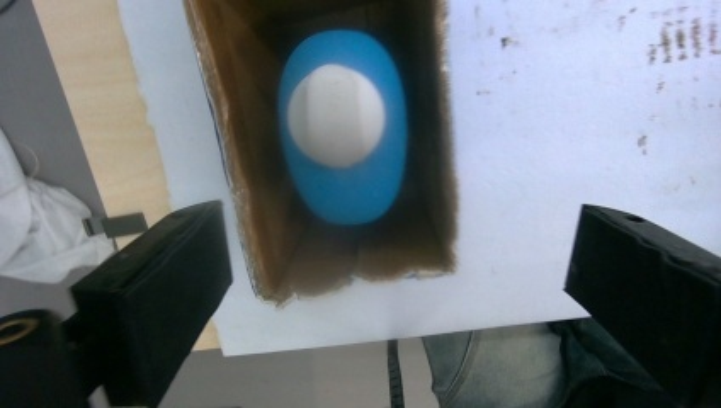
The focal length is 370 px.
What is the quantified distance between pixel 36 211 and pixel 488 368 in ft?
4.05

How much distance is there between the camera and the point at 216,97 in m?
0.15

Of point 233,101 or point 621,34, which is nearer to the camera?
point 233,101

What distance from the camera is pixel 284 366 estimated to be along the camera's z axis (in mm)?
1103

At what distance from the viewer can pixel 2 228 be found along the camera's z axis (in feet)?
3.31

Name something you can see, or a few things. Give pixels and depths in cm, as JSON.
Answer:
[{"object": "bottle", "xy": [342, 128], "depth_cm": 11.9}, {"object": "box", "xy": [242, 170], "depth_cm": 16.8}]

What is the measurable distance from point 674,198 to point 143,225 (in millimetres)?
493

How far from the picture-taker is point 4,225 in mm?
1007

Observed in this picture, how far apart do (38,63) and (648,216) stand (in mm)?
1373

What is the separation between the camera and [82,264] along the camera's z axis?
1.09 meters

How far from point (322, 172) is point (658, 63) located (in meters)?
0.31

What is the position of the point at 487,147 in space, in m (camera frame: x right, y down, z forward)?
(0.107, -0.049, 0.312)

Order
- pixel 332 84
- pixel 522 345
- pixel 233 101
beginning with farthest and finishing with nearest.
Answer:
pixel 522 345 > pixel 233 101 > pixel 332 84

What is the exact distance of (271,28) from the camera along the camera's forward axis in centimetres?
24.8

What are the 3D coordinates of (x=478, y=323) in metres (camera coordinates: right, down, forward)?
(0.114, 0.115, 0.356)

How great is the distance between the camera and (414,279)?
35.1cm

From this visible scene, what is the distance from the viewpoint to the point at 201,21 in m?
0.14

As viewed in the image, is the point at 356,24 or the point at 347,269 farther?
the point at 356,24
